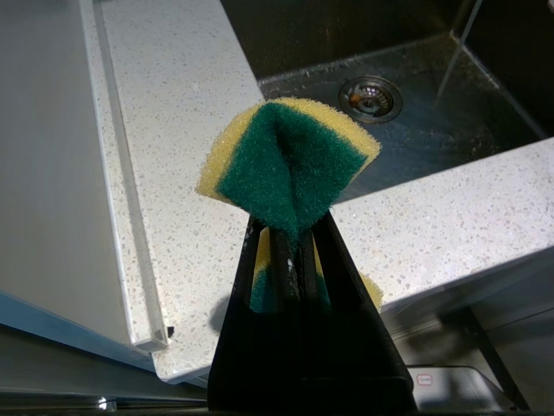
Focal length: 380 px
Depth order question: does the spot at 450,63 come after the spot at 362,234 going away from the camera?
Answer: yes
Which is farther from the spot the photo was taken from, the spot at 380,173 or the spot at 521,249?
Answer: the spot at 380,173
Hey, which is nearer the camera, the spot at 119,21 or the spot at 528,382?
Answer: the spot at 119,21
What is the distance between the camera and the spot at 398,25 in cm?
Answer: ~72.2 centimeters
